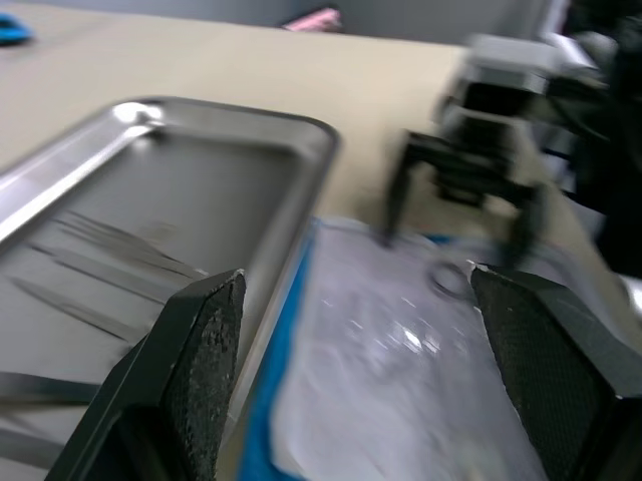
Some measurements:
point (506, 254) or point (627, 351) nearer to camera
point (627, 351)

Point (61, 273) — depth?
23.0 cm

How far into the scene is point (498, 288), counting from the camera?
8.8 cm

Compute the norm of the vector from point (581, 312) to point (498, 288).
2.1 cm

Tell me how far it is between point (506, 254) and point (256, 249).
15.8 cm

